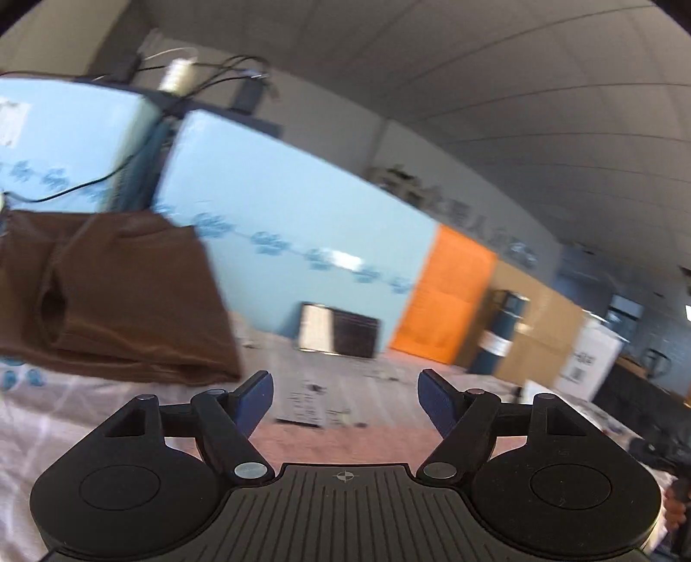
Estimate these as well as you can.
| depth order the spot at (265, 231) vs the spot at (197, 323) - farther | the spot at (265, 231) |
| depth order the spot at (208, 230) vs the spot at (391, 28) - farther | the spot at (391, 28) |
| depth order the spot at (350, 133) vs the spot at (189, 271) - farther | the spot at (350, 133) |
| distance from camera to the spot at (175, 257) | 0.325 meters |
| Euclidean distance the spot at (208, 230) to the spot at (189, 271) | 0.096 meters |
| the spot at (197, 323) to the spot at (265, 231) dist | 0.195 meters |
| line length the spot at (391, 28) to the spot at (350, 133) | 1.980 meters |
